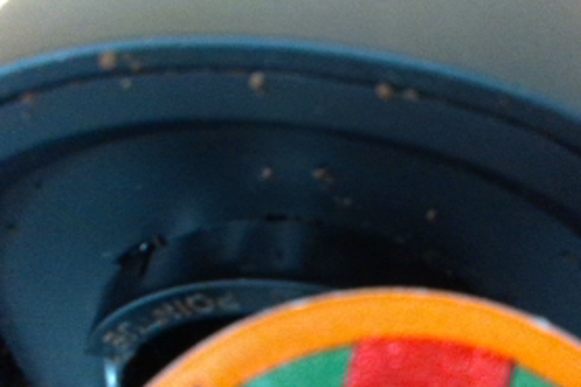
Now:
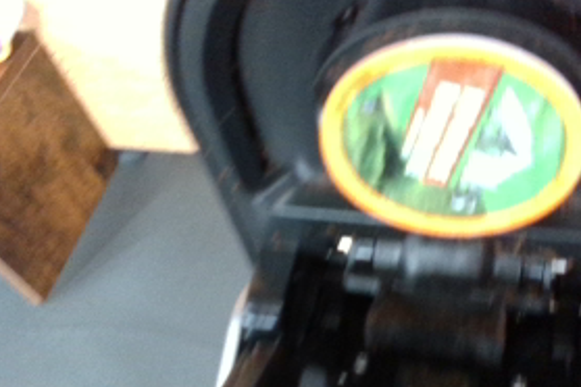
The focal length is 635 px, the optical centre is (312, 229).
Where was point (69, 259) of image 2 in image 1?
out of view
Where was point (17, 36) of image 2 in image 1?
out of view
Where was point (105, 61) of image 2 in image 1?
out of view
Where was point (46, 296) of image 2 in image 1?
out of view
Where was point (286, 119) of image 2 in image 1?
[62, 360]
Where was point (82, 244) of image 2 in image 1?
out of view
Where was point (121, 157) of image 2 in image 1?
out of view
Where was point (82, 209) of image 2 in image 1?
out of view
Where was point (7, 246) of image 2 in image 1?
out of view
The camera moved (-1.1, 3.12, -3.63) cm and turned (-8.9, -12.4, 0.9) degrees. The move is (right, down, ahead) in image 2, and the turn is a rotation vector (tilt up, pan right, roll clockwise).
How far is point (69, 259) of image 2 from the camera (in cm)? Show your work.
Same point in image 1: out of view, so can't triangulate
Depth by eye: about 57.3 cm
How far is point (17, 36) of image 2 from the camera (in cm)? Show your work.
Same point in image 1: out of view, so can't triangulate
Depth by eye: about 51.9 cm
